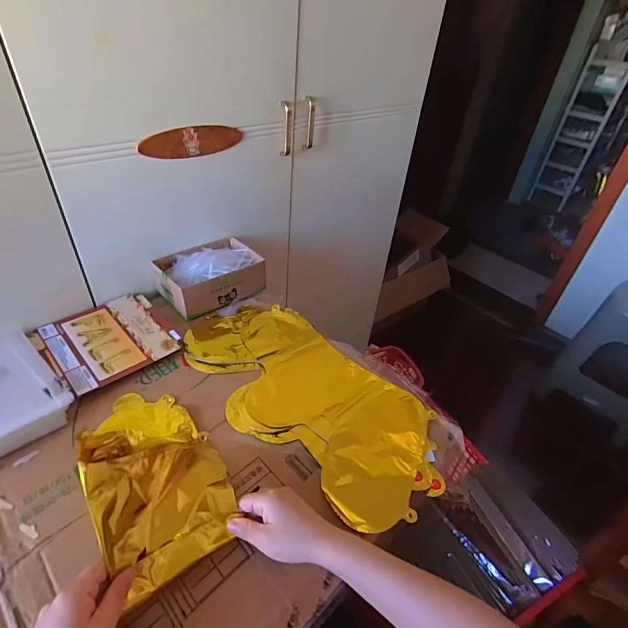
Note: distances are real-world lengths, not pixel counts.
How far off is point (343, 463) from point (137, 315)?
44.9 centimetres

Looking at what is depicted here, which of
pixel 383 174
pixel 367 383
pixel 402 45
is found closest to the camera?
pixel 367 383

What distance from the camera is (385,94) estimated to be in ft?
3.861

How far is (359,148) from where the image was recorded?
132.6 centimetres

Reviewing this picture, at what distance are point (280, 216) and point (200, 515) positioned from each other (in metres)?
0.695

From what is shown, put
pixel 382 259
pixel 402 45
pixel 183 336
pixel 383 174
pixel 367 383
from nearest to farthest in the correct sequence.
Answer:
pixel 367 383
pixel 183 336
pixel 402 45
pixel 383 174
pixel 382 259

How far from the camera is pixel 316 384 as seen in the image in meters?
0.603

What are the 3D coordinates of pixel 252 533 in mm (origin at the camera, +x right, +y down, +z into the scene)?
(-63, 226, 397)

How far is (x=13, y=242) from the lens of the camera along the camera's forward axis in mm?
563

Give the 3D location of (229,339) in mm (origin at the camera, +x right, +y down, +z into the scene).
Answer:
(-150, 46, 686)

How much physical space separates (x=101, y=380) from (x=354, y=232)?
1.103m

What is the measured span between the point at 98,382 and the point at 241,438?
236mm

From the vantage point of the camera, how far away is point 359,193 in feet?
4.612

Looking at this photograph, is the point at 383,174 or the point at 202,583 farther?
the point at 383,174

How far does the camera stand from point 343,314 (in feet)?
5.444

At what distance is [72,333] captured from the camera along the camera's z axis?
64.9cm

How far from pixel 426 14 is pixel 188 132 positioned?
2.460 feet

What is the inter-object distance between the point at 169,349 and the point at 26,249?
0.837 feet

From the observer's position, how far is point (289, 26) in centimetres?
70.9

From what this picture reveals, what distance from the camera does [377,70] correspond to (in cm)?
116.3

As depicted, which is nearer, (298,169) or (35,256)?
(35,256)

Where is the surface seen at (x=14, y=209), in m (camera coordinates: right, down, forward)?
(-0.428, -0.150, 0.550)

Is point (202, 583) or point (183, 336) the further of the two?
point (183, 336)
